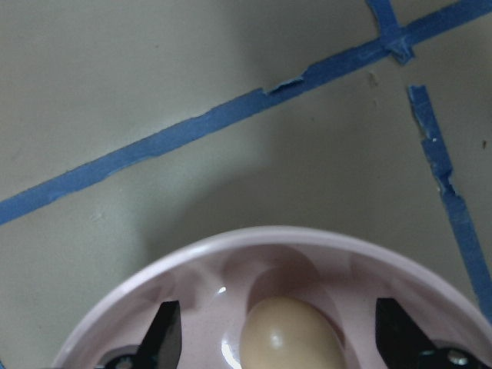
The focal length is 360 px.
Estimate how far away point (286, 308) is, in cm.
14.7
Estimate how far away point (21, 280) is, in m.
0.169
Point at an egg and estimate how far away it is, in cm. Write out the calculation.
Position in the image: (286, 334)
Edges: (241, 332), (334, 332)
Apparent span = 334 - 241 = 93 px
Actual span: about 4.0 cm
Distance = focal length * actual span / apparent span = 360 * 4.0 / 93 = 15.5 cm
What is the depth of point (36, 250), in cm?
16.7
